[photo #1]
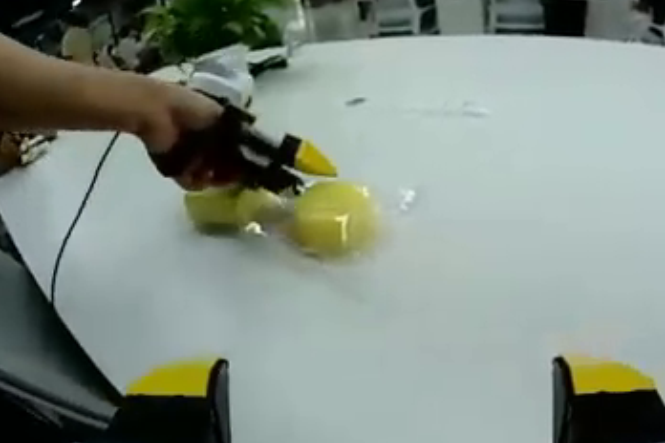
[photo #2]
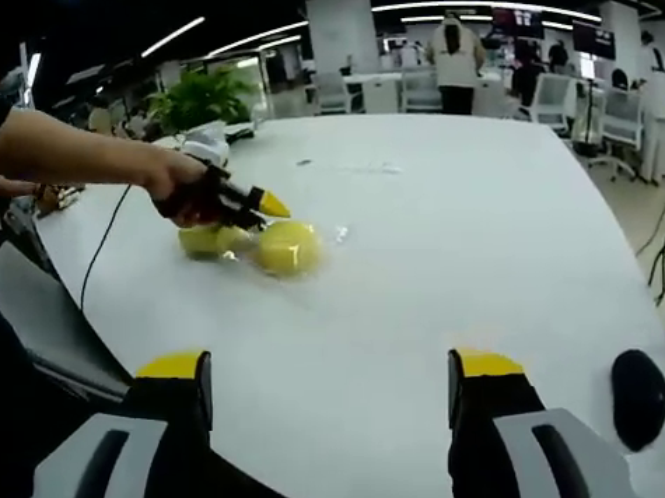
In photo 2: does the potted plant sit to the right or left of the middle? left
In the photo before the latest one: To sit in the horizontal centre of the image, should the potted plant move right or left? right
